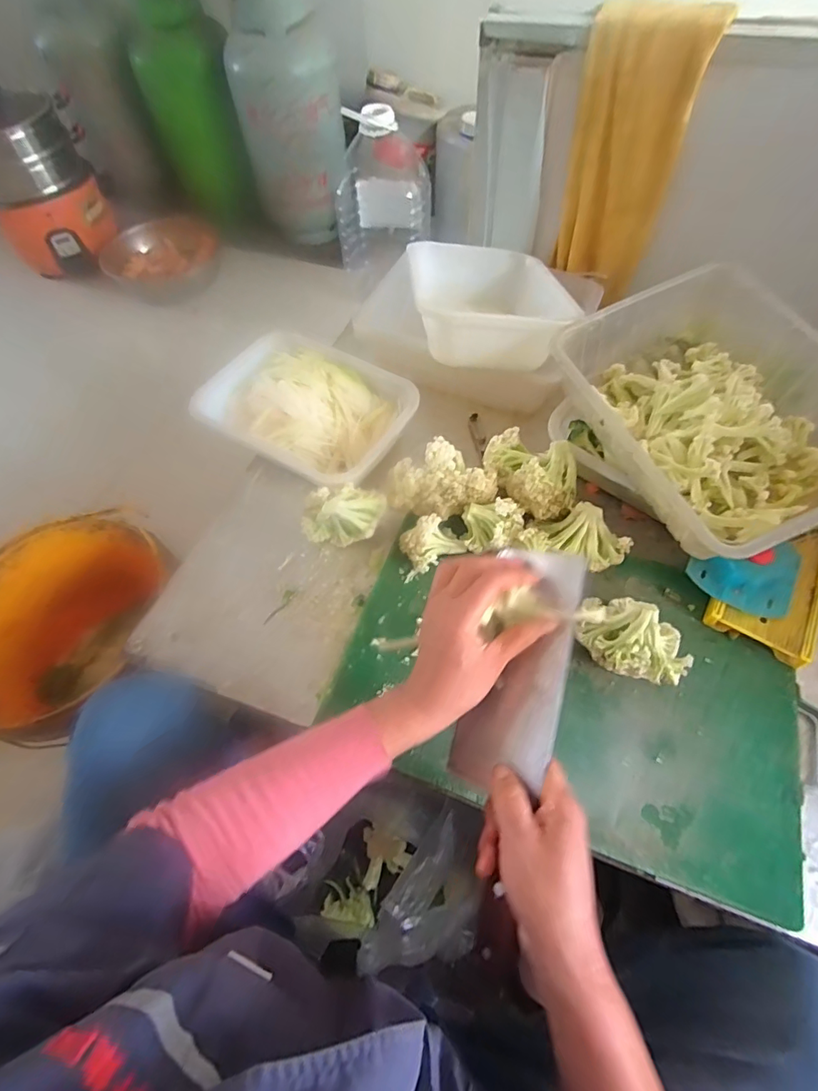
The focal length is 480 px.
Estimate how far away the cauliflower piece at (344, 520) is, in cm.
60.5
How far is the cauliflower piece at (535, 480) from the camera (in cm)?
57.8
